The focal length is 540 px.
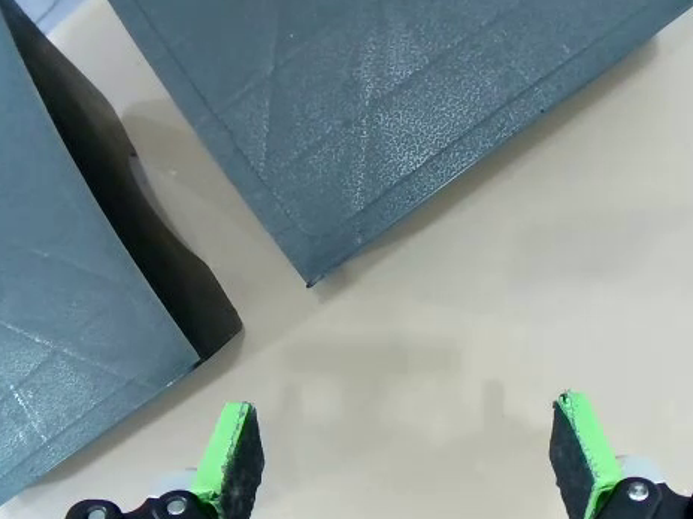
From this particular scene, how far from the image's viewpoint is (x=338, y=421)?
9.85 inches

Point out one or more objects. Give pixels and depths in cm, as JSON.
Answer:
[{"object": "stand", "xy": [17, 272], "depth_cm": 20.6}]

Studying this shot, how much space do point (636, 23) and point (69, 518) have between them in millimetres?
244

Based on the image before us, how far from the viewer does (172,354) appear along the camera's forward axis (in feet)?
0.672

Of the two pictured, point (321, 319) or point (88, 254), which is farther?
point (321, 319)

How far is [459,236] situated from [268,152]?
10.0 centimetres

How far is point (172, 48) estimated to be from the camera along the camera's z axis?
0.194 meters

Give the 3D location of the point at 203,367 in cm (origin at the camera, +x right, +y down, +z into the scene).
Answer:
(-7.4, 5.5, 26.9)

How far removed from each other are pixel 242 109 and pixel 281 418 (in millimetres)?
147

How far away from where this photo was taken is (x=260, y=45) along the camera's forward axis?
19.2cm

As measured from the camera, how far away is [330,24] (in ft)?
0.625

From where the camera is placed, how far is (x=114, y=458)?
0.277 m

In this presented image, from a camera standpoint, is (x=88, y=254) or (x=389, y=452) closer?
(x=88, y=254)

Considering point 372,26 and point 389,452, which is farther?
point 389,452

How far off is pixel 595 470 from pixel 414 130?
134mm

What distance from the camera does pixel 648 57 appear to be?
9.24 inches

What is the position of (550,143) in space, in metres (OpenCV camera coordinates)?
(0.097, -0.056, 0.242)

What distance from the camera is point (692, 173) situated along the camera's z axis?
0.224 metres
